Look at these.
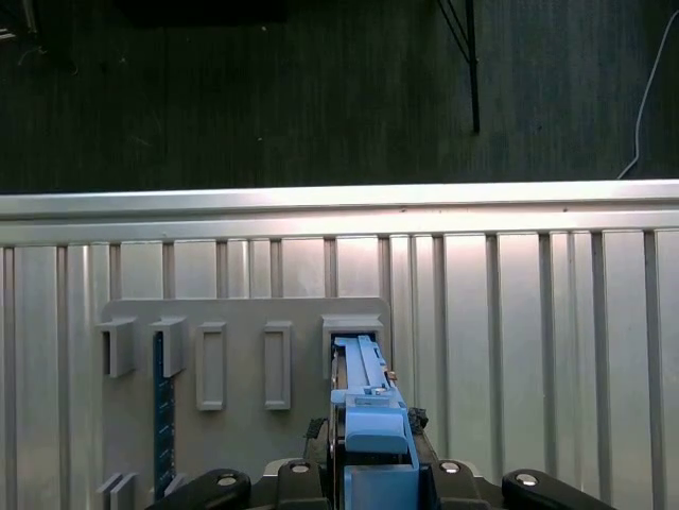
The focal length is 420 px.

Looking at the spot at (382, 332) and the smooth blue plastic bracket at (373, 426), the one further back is the spot at (382, 332).
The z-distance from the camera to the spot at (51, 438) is 0.30 metres.
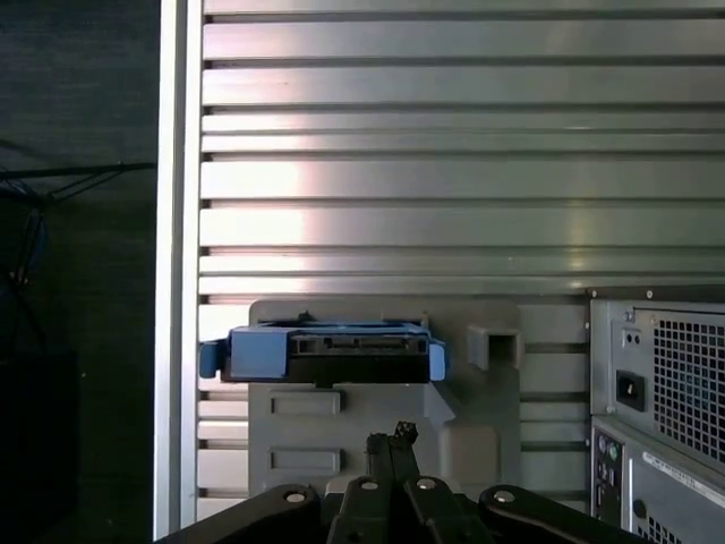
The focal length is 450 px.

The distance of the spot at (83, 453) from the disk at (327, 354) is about 1.26 metres.
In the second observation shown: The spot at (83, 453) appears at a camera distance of 1.16 metres.
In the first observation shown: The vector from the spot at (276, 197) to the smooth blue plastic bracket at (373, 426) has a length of 0.21 metres.
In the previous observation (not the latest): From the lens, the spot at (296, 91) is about 1.12 metres away.
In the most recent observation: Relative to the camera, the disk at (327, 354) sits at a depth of 0.21 metres.
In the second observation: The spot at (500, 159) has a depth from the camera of 0.37 metres.
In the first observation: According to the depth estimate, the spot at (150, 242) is 0.31 metres from the camera.
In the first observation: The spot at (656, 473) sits 0.31 metres from the camera.
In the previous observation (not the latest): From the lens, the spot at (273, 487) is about 0.11 metres away.
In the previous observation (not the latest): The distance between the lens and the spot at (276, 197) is 0.31 metres.
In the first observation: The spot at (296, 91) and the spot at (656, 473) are 1.08 metres apart.
